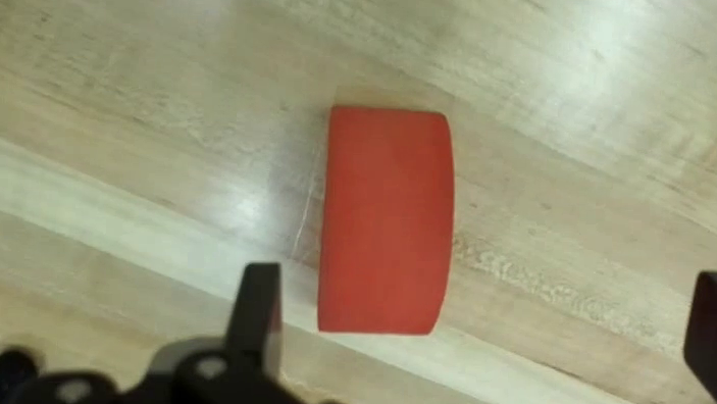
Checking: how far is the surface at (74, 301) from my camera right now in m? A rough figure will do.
It's roughly 0.27 m from the lens.
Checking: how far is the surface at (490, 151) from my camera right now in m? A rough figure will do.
It's roughly 0.24 m from the lens.
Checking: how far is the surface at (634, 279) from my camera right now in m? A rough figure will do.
It's roughly 0.27 m from the lens.
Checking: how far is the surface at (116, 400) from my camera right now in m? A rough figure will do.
It's roughly 0.11 m from the lens.
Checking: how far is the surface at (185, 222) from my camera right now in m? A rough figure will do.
It's roughly 0.25 m from the lens.
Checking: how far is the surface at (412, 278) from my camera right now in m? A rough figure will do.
It's roughly 0.21 m from the lens.
